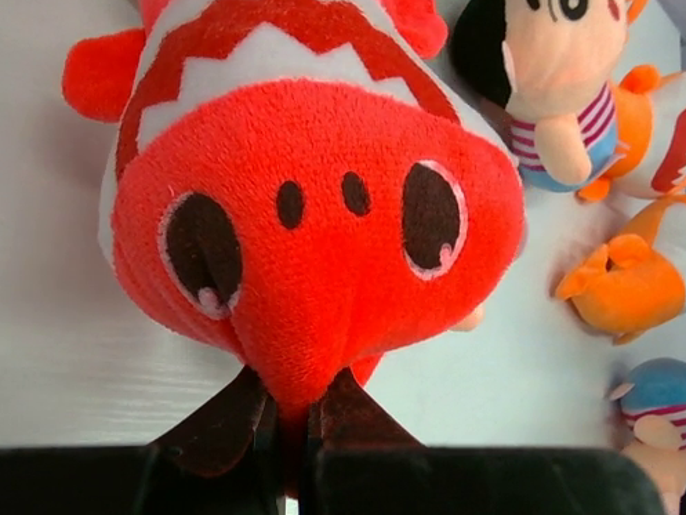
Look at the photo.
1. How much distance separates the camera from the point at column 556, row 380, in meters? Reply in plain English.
The point at column 556, row 380 lies at roughly 0.461 m from the camera.
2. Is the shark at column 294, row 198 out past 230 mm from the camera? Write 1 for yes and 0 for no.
0
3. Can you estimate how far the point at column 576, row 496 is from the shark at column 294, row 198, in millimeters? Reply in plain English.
As the crow flies, the shark at column 294, row 198 to the point at column 576, row 496 is 72 mm.
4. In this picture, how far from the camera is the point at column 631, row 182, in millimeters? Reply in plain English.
Seen from the camera, the point at column 631, row 182 lies at a depth of 521 mm.
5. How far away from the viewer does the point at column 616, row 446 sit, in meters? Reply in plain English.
The depth of the point at column 616, row 446 is 0.528 m.
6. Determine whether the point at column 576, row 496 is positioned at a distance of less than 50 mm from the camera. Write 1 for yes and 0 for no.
1
